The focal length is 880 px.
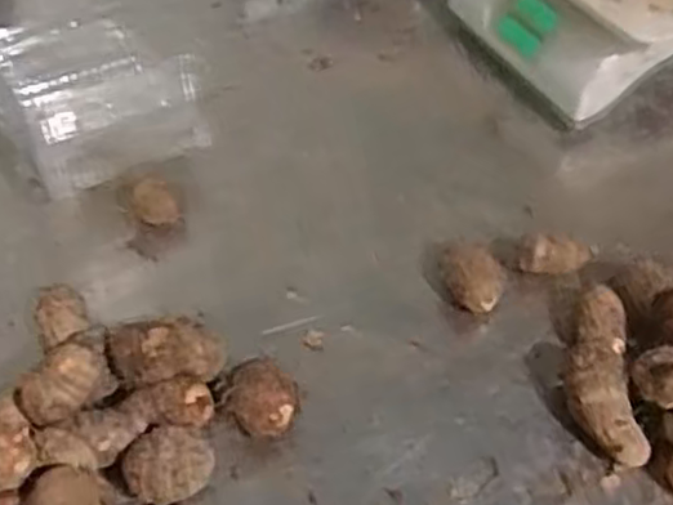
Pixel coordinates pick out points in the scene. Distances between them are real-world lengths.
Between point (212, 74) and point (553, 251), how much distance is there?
1.172ft

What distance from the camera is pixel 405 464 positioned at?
2.054 ft

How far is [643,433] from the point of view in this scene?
2.101 feet

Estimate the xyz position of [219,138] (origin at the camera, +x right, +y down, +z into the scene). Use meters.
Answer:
(-0.108, -0.106, 0.805)

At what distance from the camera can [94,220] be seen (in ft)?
2.464

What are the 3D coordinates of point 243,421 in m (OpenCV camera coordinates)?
(-0.065, 0.116, 0.611)

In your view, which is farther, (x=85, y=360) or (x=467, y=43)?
(x=467, y=43)

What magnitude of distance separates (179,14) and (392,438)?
531mm

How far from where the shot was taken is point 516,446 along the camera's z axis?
2.105 feet

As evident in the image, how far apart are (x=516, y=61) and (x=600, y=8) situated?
0.105m

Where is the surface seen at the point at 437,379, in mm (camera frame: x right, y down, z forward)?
(76, 96, 679)

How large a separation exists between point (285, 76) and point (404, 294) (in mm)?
289

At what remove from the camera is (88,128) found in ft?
2.301

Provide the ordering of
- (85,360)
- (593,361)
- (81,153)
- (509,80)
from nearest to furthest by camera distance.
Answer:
(85,360) → (593,361) → (81,153) → (509,80)

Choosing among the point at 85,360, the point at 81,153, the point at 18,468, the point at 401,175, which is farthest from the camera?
the point at 401,175

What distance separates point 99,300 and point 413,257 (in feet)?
0.876

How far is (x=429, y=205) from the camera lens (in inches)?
30.95

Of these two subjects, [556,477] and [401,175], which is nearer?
[556,477]

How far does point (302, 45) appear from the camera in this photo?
3.140ft

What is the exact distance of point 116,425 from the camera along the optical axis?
584 mm

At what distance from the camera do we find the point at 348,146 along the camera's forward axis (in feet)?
2.697

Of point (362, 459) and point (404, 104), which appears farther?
point (404, 104)

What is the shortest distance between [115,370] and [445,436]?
0.241 metres
